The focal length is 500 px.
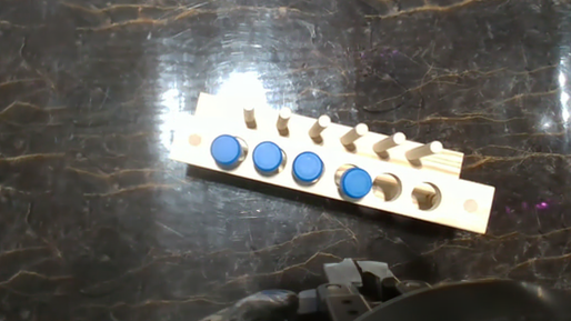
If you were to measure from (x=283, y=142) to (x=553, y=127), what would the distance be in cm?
26.4

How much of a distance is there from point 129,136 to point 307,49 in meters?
0.177

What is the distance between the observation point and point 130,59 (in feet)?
1.461

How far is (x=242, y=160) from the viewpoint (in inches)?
14.10

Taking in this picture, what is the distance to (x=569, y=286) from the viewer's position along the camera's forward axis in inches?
18.04

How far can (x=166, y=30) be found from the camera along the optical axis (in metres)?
0.449

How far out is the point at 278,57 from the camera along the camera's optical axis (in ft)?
1.488

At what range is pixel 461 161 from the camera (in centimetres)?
45.8

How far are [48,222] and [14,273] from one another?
2.03 inches

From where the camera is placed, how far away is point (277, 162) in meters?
0.336

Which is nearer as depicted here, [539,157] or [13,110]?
[13,110]

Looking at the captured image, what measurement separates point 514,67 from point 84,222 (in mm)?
409

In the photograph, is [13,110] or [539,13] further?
[539,13]

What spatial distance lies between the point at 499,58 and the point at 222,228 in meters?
0.294

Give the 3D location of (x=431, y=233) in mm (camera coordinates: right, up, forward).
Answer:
(130, -65, 453)

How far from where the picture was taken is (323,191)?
0.363 metres

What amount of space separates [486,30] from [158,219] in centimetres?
34.1

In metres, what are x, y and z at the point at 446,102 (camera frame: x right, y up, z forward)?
(0.145, 0.052, 0.461)

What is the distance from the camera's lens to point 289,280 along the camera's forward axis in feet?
1.449

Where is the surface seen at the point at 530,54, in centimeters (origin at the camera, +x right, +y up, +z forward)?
(22.3, 9.6, 46.8)

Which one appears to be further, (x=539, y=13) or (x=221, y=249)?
(x=539, y=13)
